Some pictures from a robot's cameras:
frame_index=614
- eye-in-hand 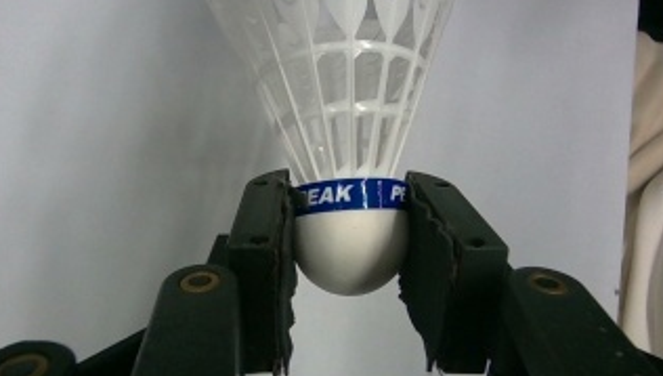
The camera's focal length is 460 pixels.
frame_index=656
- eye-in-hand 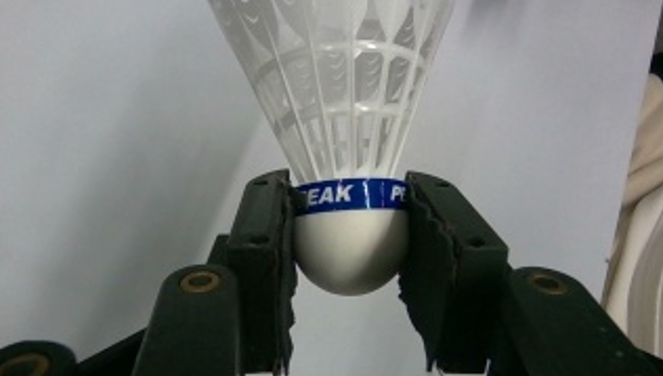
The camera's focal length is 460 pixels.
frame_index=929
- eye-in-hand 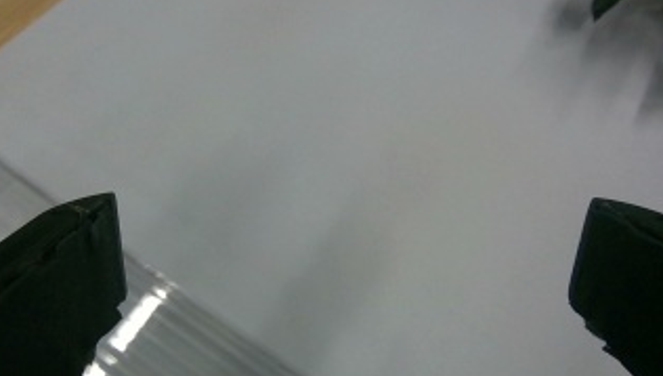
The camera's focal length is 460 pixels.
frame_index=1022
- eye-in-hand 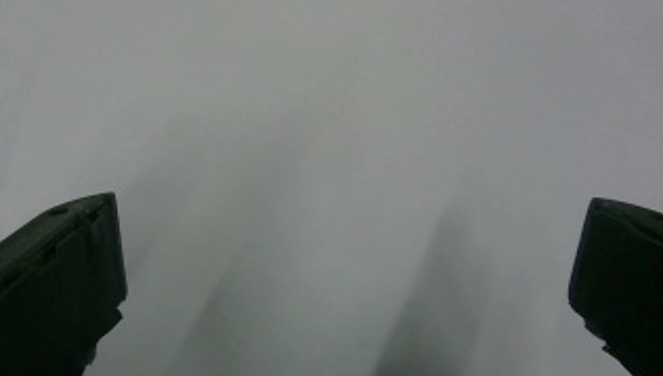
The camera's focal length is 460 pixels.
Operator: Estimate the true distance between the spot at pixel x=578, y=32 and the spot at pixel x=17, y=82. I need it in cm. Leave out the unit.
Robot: 21.3
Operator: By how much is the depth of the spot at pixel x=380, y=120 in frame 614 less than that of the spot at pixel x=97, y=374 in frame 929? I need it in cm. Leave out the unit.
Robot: 13.8
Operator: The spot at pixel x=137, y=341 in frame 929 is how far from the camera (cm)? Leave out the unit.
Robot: 23.6
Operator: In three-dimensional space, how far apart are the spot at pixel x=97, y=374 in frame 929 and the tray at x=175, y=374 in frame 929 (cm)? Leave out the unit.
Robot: 4.0
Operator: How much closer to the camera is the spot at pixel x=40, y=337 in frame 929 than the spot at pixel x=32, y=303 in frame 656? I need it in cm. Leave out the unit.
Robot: 13.7
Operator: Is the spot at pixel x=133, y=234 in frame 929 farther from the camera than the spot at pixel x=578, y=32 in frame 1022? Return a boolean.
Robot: True
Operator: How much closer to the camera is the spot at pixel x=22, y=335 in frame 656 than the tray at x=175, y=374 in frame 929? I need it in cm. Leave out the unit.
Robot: 3.5
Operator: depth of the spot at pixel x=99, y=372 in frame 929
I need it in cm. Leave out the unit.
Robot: 22.7
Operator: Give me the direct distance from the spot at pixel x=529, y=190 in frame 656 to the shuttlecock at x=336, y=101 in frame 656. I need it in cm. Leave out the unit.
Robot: 20.8
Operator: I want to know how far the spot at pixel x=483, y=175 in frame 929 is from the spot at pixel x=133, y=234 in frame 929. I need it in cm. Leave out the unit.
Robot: 22.5
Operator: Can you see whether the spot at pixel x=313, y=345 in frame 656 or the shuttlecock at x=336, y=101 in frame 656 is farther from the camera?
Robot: spot at pixel x=313, y=345 in frame 656
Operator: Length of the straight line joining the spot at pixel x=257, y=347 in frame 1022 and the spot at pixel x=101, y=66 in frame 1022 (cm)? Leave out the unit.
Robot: 10.8
